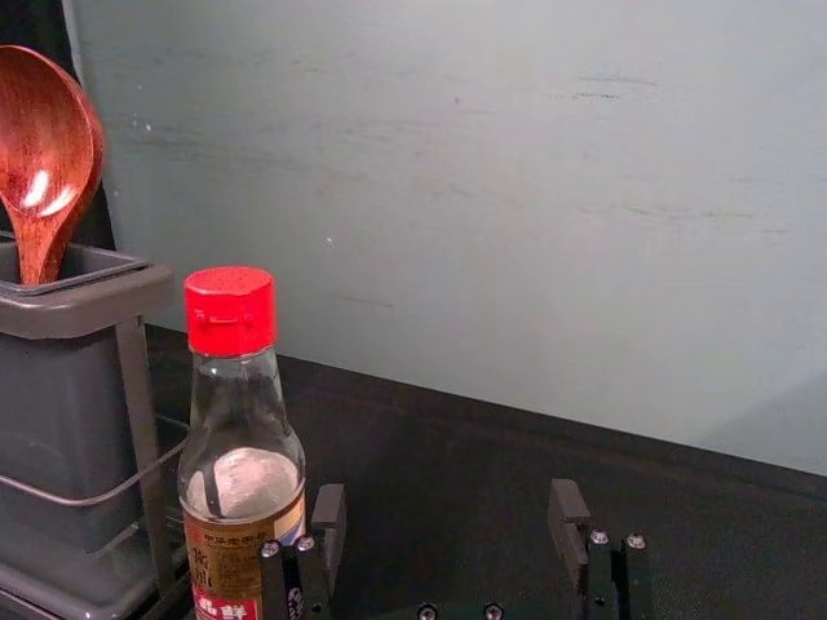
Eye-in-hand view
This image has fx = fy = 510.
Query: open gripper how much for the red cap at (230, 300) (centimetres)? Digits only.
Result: 2.8
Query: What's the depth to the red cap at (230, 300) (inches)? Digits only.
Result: 6.3
